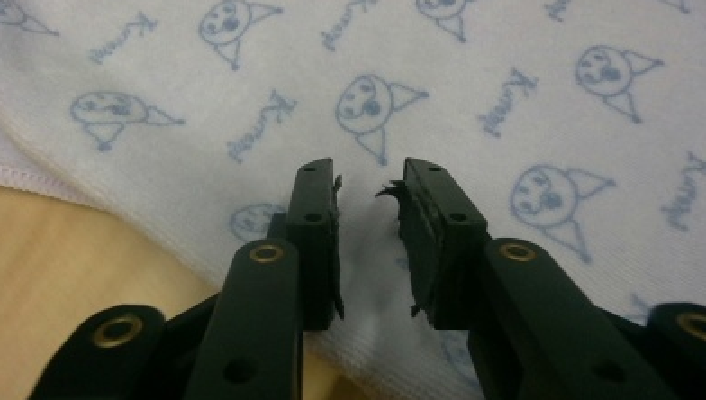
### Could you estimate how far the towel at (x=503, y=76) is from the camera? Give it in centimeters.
approximately 16.3 cm

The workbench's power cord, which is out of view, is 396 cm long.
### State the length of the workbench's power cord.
396 cm

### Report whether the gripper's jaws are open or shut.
The gripper's jaws are open, with a gap between them.

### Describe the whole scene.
A black two-jaw gripper with brass-coloured rings at its joints reaches in from the bottom of the view, and the inner faces of its jaws have ragged black edges. Beyond it lies a pale cloth printed with blue cartoon faces and blue lettering. A light wood-coloured surface shows at the lower left.

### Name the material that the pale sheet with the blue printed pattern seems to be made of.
Soft, fuzzy cloth

